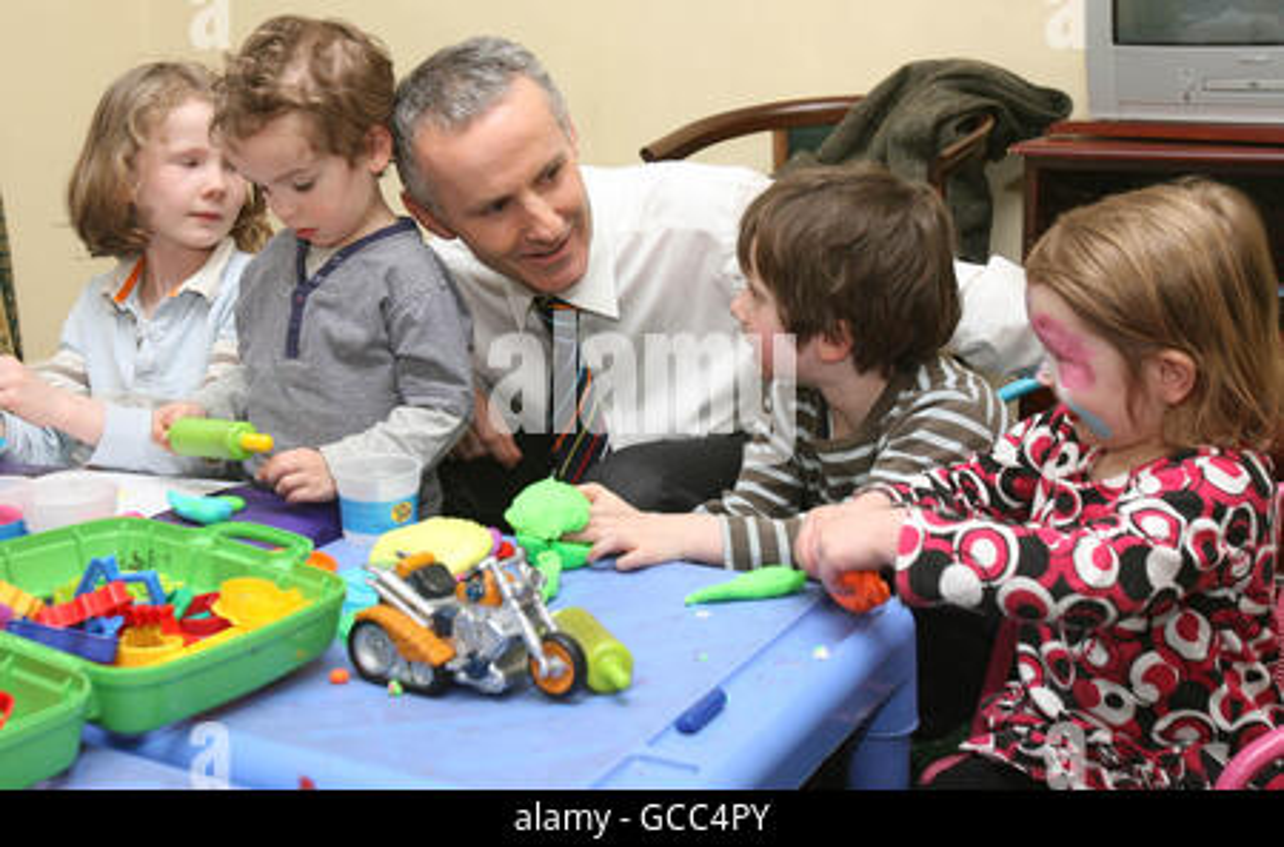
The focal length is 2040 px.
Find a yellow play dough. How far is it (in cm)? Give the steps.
Pixel: (437, 543)
Edges: (372, 548), (492, 540)
Size in pixels = sqrt((492 - 372)**2 + (548 - 540)**2) = 120 px
Actual size ~ 12.5 cm
Distance = focal length * actual size / size in pixels = 2040 * 12.5 / 120 = 212.5 cm
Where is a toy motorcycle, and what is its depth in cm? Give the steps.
Pixel: (463, 628)
Edges: (355, 620), (580, 645)
Size in pixels = sqrt((580 - 355)**2 + (645 - 620)**2) = 226 px
Actual size ~ 21.1 cm
Distance = focal length * actual size / size in pixels = 2040 * 21.1 / 226 = 190.5 cm
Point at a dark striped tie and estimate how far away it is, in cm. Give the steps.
Pixel: (572, 394)
Edges: (554, 298), (580, 477)
Size in pixels = sqrt((580 - 554)**2 + (477 - 298)**2) = 181 px
Actual size ~ 25.7 cm
Distance = focal length * actual size / size in pixels = 2040 * 25.7 / 181 = 289.7 cm
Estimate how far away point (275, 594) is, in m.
1.99
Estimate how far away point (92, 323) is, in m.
2.98
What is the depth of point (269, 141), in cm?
252.4
